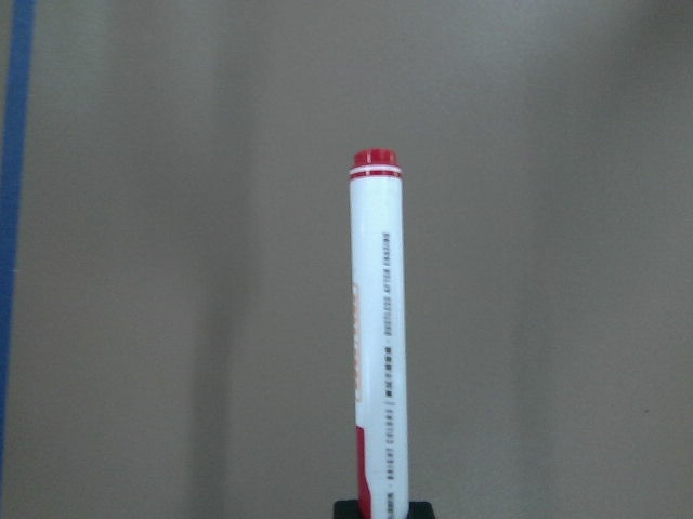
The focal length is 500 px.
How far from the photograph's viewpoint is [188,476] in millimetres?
243

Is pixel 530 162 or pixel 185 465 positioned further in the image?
pixel 530 162

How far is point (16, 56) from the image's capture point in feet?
0.80

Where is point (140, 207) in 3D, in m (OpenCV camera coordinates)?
(-0.101, -0.027, 0.246)

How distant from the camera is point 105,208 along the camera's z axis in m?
0.24

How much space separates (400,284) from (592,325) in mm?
170

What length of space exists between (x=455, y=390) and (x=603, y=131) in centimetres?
16.0

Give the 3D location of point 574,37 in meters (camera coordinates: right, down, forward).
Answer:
(0.123, -0.121, 0.270)

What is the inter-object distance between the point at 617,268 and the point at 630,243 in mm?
15

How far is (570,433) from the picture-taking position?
0.26m

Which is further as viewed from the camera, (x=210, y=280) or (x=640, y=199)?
(x=640, y=199)

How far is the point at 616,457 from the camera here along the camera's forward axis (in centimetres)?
26.3

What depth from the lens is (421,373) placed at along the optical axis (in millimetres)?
255

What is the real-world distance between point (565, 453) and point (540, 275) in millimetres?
94

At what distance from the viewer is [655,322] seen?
0.879ft

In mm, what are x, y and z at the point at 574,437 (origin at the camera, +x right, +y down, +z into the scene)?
(119, 92, 262)

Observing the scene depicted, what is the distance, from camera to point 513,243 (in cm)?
26.2

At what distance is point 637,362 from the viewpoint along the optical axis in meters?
0.27

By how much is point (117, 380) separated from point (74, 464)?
0.04 metres

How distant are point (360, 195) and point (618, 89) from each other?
207 mm
